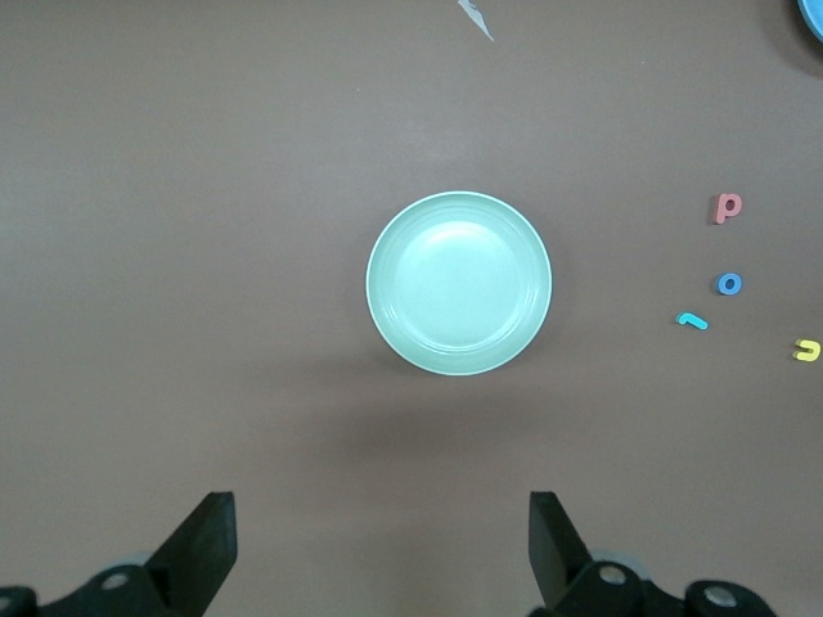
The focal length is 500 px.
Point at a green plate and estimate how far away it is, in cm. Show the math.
Position in the image: (458, 275)
Edges: (367, 283), (551, 283)
Span in the image = 551 - 367 = 184 px
Real span ≈ 19.6 cm
Depth = focal length × real span / span in the image = 500 × 19.6 / 184 = 53.3 cm
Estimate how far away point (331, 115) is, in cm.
53.0
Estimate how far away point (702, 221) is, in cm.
54.4
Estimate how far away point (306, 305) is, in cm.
56.1
